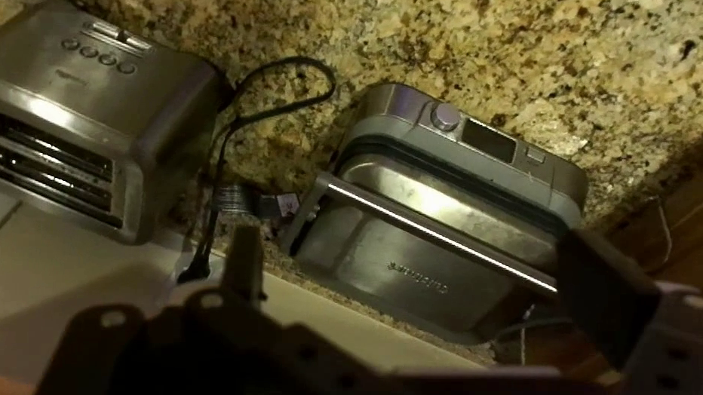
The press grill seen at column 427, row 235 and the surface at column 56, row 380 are 0.49 m apart.
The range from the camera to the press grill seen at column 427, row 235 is 0.56 m.
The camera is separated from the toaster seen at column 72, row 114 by 0.57 m.
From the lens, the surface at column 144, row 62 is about 0.66 m away.
